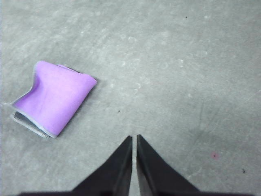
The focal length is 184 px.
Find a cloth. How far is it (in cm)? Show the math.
Location: (54, 98)
Edge pixels: (31, 130), (69, 68)
Size in the image = √((69 − 31)² + (130 − 68)²) = 73 px
Real size ≈ 13.3 cm
Depth = focal length × real size ÷ size in the image = 184 × 13.3 ÷ 73 = 33.5 cm
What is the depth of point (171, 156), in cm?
26.1
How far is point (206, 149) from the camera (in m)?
0.26
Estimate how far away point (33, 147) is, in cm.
32.0
